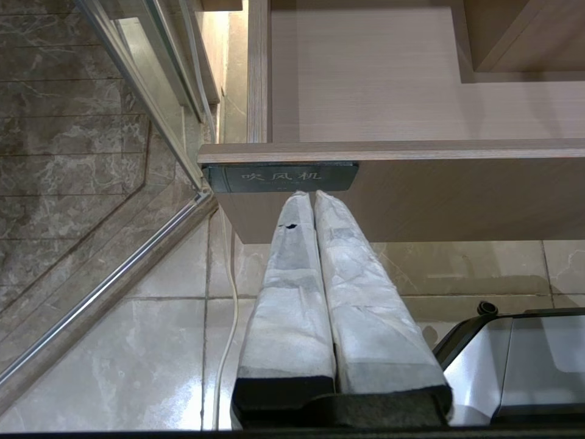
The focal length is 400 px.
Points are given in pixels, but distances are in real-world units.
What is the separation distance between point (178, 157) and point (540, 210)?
0.339 metres

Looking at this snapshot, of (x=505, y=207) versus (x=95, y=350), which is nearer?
(x=505, y=207)

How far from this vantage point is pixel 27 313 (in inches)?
19.25

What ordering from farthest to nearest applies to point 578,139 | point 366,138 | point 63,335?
1. point 63,335
2. point 366,138
3. point 578,139

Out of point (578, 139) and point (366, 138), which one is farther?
point (366, 138)

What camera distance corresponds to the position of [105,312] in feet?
1.645

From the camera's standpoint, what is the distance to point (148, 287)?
517 mm

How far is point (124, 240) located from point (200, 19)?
0.943 feet

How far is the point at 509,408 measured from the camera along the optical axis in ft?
1.034

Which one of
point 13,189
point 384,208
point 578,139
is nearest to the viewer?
point 578,139

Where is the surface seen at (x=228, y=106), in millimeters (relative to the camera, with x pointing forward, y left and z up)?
(592, 98, 171)

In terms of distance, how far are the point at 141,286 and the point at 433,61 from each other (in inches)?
17.18

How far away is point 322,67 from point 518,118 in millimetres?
193

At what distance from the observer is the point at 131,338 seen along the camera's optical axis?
500mm

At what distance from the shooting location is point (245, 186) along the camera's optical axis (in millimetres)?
233

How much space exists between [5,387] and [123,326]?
0.486 feet

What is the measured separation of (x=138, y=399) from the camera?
1.573ft

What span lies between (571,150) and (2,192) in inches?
25.11

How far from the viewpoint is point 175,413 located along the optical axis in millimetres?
477

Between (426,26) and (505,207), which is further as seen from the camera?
(426,26)

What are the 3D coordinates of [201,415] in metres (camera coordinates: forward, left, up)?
(0.478, 0.113, -0.241)

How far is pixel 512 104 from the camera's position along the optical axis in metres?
0.385

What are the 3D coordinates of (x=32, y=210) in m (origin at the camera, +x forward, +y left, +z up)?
(0.525, 0.357, 0.013)
